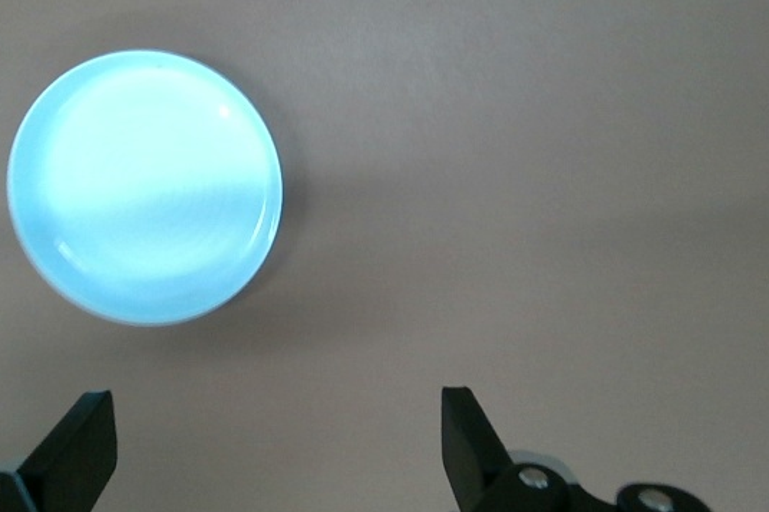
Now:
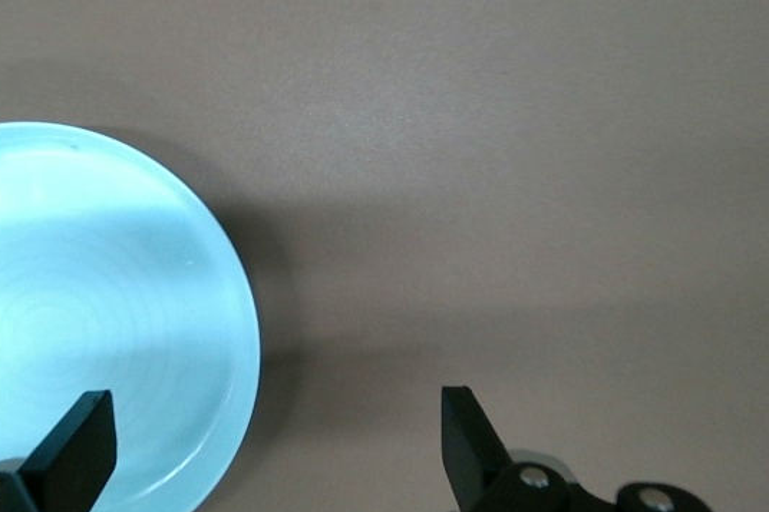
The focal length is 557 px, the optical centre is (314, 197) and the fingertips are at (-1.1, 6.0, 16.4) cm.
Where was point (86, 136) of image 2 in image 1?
[179, 62]
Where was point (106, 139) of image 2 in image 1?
[192, 62]
